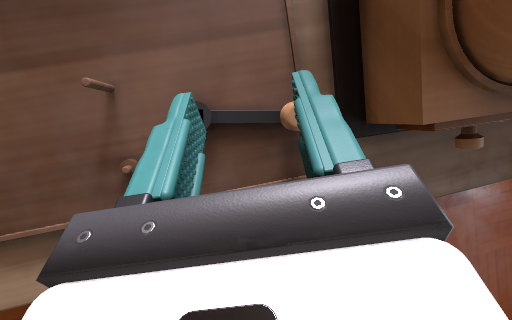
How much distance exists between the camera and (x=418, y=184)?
0.061 meters

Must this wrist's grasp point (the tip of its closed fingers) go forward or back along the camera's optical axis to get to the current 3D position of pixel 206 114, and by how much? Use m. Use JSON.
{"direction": "forward", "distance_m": 0.103}

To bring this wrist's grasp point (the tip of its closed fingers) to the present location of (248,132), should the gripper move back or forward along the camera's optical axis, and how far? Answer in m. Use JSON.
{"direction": "forward", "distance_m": 0.123}

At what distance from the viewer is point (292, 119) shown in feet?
0.719

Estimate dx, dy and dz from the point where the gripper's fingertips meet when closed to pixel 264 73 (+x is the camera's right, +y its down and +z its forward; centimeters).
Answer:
(1.5, -5.6, 11.6)

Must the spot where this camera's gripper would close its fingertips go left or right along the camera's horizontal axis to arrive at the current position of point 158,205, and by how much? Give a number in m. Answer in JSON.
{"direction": "left", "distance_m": 0.021}

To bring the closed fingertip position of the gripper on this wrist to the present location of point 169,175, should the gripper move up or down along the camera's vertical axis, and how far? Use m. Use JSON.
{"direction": "down", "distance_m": 0.038}

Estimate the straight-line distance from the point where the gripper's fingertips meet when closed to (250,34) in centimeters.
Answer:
14.3

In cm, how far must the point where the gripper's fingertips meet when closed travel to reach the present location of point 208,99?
12.5

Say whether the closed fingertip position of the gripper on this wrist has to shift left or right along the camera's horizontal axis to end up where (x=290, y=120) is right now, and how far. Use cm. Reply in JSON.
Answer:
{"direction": "right", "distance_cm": 3.5}

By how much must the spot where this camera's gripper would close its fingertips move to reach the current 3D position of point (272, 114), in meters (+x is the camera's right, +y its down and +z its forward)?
(0.023, -0.014, 0.116)

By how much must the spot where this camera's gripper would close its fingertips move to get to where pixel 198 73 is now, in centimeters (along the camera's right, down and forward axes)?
(-5.2, -5.4, 10.9)

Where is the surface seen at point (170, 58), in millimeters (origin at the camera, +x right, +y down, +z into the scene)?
(-84, -100, 255)

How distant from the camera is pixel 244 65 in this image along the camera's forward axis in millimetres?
262

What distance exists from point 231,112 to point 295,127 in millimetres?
74

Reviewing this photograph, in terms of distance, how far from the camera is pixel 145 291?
0.053 m

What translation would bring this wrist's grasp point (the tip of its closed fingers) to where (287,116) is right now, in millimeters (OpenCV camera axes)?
(33, -4, 69)

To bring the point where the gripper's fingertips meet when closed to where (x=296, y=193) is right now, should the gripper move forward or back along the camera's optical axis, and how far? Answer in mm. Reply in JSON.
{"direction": "back", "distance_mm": 84}
